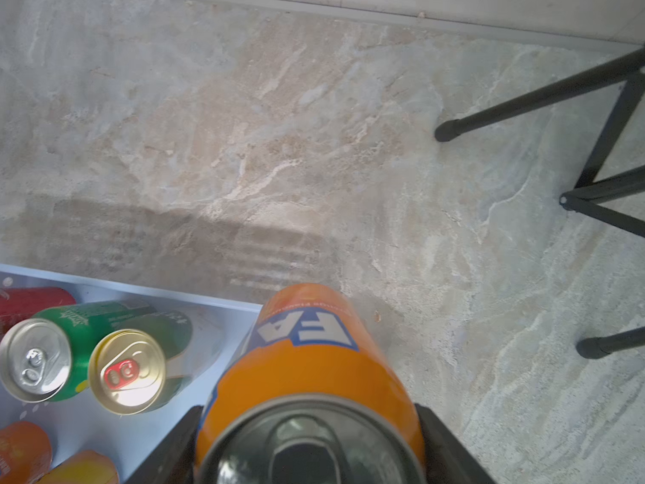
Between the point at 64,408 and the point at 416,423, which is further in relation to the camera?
the point at 64,408

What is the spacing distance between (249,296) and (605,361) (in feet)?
1.22

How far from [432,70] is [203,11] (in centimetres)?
27.3

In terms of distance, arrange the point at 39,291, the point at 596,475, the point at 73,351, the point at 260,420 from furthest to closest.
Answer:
the point at 596,475
the point at 39,291
the point at 73,351
the point at 260,420

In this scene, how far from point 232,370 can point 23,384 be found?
227mm

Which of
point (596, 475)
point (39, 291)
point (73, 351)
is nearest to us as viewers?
point (73, 351)

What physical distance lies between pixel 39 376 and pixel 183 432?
0.664 feet

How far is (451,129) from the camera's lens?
0.30 meters

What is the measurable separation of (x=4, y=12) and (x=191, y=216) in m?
0.34

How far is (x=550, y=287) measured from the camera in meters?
0.31

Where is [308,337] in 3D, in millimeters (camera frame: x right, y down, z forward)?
(-5, 26, 83)

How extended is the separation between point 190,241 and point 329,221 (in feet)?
0.51

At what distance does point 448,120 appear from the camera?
0.31 meters

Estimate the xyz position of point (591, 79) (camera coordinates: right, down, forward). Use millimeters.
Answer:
(170, -95, 197)

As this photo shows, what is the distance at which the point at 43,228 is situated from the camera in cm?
31.5

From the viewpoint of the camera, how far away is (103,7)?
34.3 cm

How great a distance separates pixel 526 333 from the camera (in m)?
0.31

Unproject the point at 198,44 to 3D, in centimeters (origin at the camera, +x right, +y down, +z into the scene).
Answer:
(-14.7, -21.5, 33.8)

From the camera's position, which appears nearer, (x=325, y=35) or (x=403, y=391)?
(x=403, y=391)

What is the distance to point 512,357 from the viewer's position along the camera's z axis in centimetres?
30.4

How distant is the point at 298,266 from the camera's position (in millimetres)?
312

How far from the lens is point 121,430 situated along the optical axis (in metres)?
0.29

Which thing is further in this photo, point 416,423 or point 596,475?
point 596,475
